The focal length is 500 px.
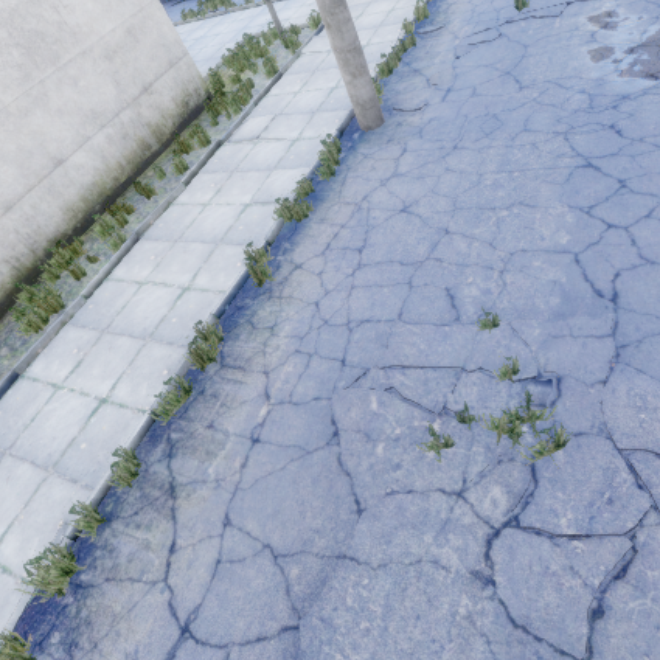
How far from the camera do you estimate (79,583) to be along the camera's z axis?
18.2 feet

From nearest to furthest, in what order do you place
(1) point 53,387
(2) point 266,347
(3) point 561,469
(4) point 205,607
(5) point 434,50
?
(3) point 561,469 < (4) point 205,607 < (2) point 266,347 < (1) point 53,387 < (5) point 434,50

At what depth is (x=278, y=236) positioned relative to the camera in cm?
795

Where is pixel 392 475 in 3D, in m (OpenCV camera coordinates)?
(0.61, 1.36, 4.94)

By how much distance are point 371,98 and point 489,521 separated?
23.5 feet

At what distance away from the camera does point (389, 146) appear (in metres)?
8.43

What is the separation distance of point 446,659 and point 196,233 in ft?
23.7

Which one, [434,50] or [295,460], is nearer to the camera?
[295,460]

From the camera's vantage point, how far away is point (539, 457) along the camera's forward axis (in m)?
4.48

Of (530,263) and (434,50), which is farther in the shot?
(434,50)

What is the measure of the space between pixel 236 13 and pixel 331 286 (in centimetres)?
1598

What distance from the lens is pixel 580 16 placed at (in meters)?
8.90

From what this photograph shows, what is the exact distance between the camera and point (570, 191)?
246 inches

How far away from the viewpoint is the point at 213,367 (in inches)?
264

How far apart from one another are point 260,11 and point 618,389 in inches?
699

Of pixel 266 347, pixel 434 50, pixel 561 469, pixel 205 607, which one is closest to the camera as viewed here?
pixel 561 469

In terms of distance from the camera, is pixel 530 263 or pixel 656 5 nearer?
pixel 530 263

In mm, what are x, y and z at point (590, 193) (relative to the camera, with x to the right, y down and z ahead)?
(3402, -1789, 6114)

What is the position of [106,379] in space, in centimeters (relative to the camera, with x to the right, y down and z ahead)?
(-312, 65, 732)

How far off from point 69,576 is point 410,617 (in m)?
3.60

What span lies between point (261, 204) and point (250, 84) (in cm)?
544

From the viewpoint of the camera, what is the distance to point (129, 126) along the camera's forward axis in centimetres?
1083

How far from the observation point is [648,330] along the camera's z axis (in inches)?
189
